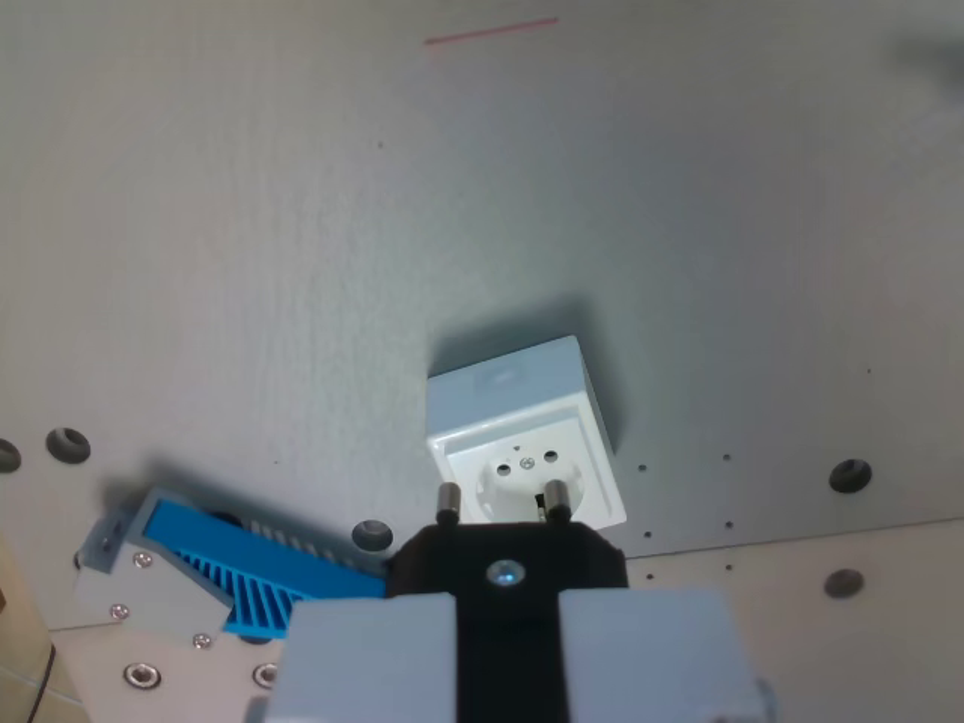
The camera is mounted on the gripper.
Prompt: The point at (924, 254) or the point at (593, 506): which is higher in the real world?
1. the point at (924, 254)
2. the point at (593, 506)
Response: 2. the point at (593, 506)

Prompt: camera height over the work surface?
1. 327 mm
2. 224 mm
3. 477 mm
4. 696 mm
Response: 1. 327 mm

